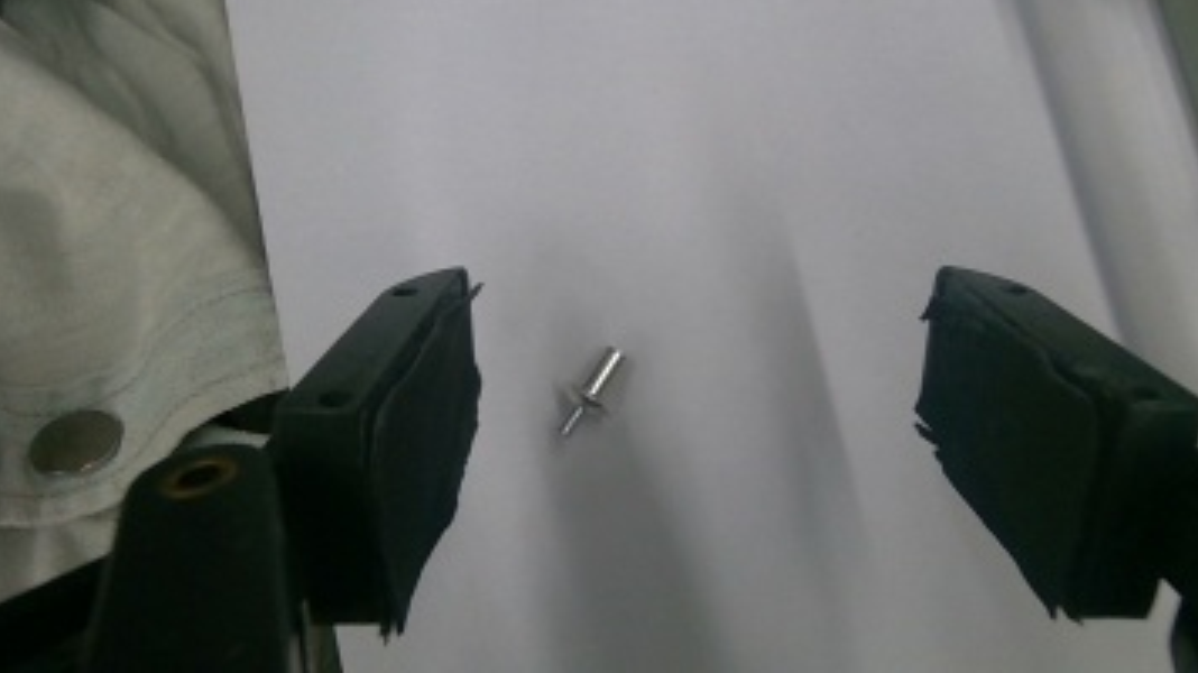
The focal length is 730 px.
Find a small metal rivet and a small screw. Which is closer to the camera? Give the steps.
Small metal rivet: pixel (75, 442), depth ≈ 14.7 cm
Small screw: pixel (587, 395), depth ≈ 12.6 cm
Depths: 12.6 < 14.7
Closer to the camera: small screw
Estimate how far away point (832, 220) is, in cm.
13.1
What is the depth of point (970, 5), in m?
0.133
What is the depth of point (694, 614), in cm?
12.6
